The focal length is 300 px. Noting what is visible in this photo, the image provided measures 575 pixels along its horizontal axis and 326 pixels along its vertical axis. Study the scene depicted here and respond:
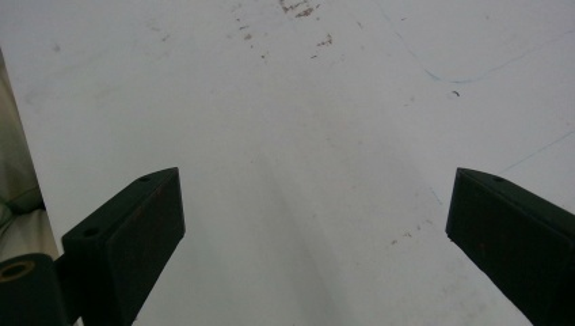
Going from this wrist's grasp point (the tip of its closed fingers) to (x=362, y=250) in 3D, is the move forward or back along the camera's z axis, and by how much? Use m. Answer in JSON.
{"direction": "forward", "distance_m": 0.084}

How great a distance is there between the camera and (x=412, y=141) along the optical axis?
219mm

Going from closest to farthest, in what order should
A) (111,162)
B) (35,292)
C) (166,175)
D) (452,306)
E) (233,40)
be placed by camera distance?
(35,292)
(166,175)
(452,306)
(111,162)
(233,40)

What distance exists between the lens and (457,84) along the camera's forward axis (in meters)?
0.23

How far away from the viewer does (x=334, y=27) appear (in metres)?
0.25

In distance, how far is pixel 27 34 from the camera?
0.24 m

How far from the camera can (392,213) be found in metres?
0.20

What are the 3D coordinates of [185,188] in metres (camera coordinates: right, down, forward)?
(-0.071, 0.018, 0.206)

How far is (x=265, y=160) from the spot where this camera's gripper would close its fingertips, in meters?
0.10

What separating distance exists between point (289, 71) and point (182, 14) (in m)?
0.11

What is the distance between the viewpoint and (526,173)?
21.3 cm

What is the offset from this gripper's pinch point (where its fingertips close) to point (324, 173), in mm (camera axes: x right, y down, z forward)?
(18, 1, 99)

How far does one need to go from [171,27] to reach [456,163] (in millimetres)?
249

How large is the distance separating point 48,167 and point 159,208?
18.9cm

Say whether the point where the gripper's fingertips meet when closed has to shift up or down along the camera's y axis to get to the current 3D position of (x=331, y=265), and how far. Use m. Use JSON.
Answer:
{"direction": "down", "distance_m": 0.061}

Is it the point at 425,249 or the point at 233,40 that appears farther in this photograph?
the point at 233,40

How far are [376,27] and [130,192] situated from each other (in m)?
0.24

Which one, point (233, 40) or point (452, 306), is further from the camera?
point (233, 40)

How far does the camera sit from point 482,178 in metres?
0.08

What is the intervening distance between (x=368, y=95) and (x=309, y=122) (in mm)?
52

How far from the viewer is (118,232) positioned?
0.06 metres

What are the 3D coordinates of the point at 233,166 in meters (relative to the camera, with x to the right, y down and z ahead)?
(-0.038, 0.003, 0.211)

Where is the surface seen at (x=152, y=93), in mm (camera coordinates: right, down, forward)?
(-104, -53, 227)

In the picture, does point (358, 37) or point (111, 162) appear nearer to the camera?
point (111, 162)

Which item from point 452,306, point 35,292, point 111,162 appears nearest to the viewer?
point 35,292

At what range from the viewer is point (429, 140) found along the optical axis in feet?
0.72

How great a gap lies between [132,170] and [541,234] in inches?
8.67
